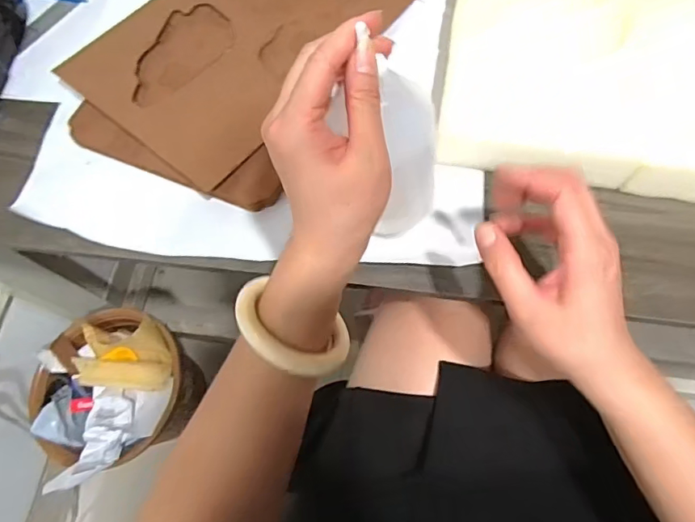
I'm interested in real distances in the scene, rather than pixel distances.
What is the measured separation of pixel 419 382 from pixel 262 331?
0.712 feet

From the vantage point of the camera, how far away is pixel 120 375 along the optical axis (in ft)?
2.937

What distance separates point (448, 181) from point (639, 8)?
26.1 centimetres

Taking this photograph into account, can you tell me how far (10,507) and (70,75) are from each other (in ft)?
2.582

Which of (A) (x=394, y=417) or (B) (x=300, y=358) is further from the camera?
(A) (x=394, y=417)

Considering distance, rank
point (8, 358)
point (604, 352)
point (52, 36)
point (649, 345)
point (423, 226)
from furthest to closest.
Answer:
point (649, 345) > point (8, 358) > point (52, 36) > point (423, 226) > point (604, 352)

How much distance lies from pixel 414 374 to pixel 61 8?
588 mm

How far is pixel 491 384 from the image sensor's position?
1.511 feet

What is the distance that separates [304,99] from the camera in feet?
0.840

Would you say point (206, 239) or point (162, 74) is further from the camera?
point (162, 74)

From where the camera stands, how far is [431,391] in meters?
0.462

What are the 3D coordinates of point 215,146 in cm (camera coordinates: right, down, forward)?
(-12.8, -11.1, 47.1)

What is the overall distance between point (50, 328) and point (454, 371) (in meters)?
0.749

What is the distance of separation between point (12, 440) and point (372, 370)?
28.74 inches

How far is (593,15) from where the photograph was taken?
47.4 centimetres

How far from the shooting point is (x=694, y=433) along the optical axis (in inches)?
12.24

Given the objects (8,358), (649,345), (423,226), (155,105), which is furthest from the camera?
(649,345)

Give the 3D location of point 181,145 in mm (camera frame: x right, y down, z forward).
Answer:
(-160, -113, 470)

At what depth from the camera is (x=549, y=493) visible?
431mm

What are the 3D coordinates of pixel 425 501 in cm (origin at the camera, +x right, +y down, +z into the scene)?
(6.7, 20.2, 43.5)

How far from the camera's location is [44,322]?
2.858ft

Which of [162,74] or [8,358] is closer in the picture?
[162,74]

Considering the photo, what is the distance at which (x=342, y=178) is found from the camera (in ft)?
0.874
